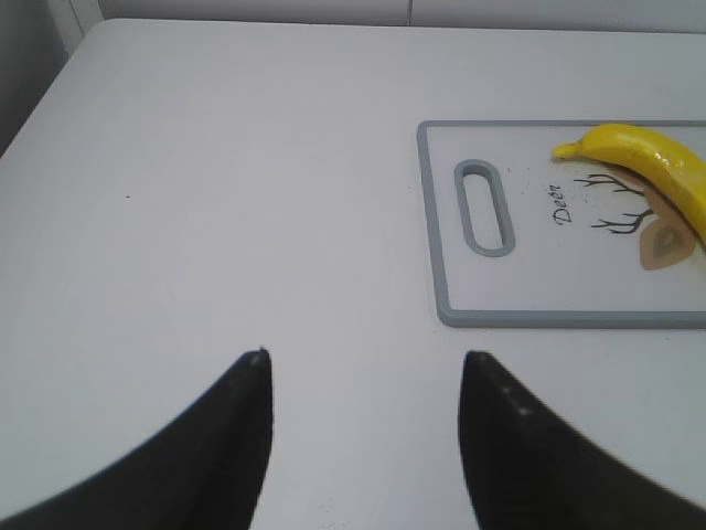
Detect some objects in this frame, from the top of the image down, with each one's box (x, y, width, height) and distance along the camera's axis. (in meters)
1. white cutting board: [418, 121, 288, 207], 0.424 m
2. yellow banana: [553, 124, 153, 119], 0.448 m

